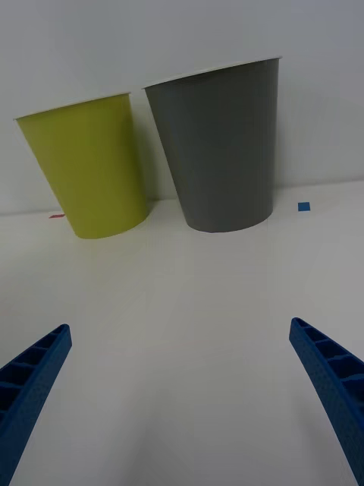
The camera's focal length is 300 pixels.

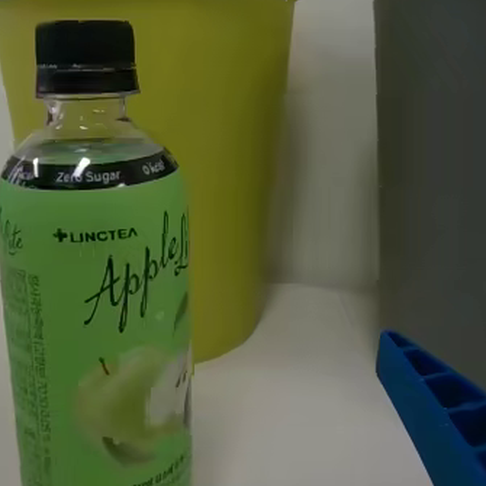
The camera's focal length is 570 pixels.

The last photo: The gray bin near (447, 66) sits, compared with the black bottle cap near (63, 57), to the right in the photo.
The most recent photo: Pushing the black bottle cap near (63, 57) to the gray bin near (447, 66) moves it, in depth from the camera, farther
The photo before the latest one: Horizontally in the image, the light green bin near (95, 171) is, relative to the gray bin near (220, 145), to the left.
